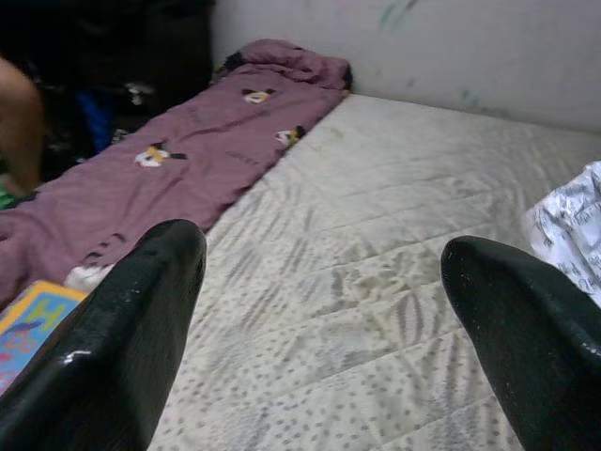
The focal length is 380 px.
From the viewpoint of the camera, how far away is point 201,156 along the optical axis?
921mm

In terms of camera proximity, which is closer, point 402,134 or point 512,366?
point 512,366

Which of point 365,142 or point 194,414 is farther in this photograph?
point 365,142

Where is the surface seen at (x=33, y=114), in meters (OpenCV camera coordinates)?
(-0.708, -0.288, 0.999)

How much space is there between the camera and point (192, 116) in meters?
1.096

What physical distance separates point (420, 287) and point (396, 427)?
240mm

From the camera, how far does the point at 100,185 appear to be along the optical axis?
0.820 m

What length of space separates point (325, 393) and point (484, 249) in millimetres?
441

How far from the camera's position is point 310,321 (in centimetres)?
56.5

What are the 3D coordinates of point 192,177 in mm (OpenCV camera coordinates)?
(-246, -103, 847)

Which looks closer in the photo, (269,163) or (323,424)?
(323,424)

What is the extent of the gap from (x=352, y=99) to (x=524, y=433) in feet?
4.466

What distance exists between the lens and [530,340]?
68 mm

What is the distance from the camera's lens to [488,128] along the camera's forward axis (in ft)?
3.899

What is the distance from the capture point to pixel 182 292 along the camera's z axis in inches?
3.32

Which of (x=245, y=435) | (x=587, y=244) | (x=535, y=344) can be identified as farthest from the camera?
(x=245, y=435)

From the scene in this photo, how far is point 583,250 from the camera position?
0.195 meters

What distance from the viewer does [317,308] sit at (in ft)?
1.919

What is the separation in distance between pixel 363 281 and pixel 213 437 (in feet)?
1.058

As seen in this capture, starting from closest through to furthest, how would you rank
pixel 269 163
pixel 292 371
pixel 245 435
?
pixel 245 435
pixel 292 371
pixel 269 163

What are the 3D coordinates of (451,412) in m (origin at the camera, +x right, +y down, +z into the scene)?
(0.180, 0.229, 0.459)

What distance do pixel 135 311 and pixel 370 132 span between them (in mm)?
1111

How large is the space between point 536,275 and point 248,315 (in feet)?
1.746
